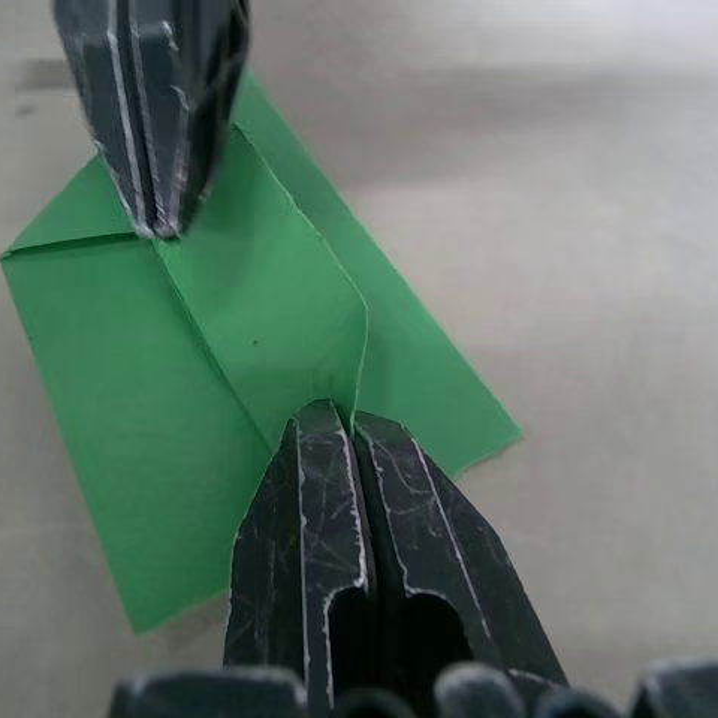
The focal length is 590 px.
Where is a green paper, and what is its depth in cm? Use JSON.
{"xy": [177, 352], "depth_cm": 10.7}
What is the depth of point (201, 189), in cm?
9.9
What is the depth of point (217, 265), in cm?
11.6
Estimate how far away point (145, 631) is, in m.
0.086
